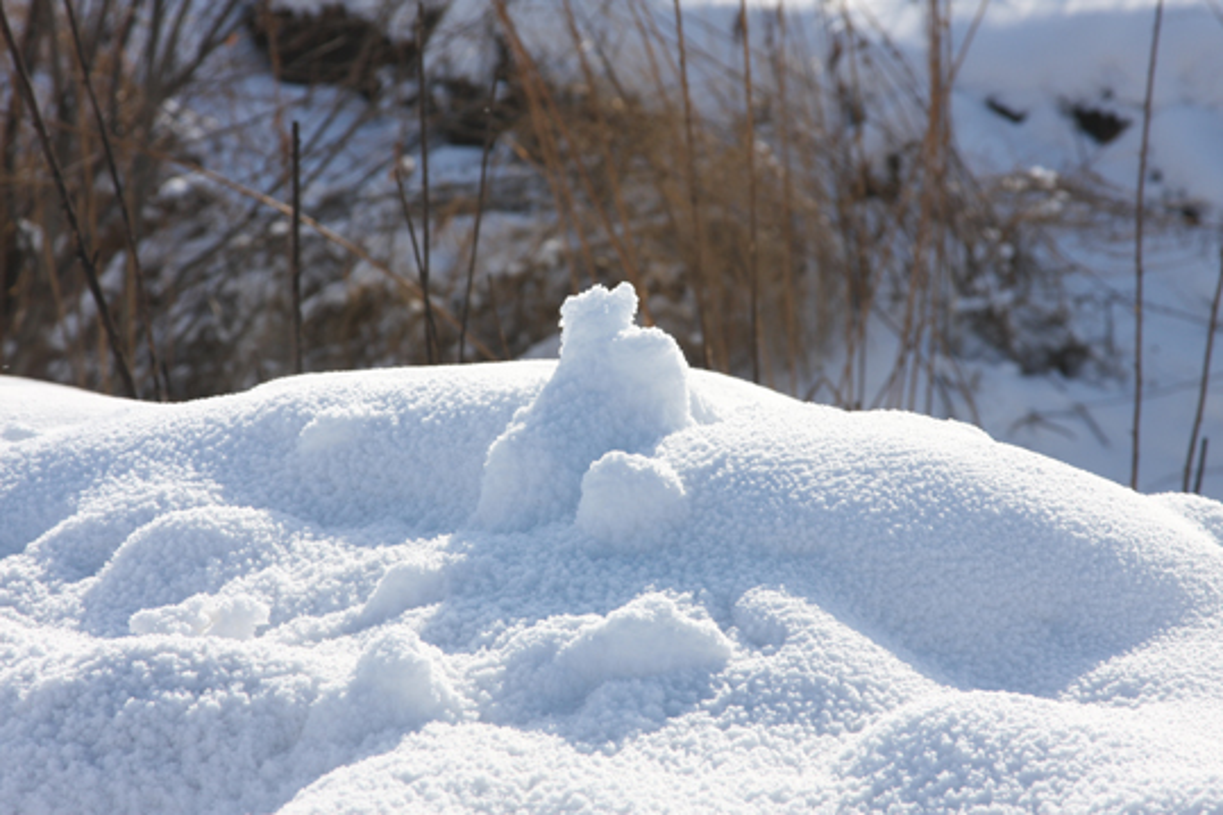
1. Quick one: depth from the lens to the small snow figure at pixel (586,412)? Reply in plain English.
902 mm, roughly.
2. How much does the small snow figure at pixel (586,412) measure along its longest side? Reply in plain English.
It's 160 mm long.
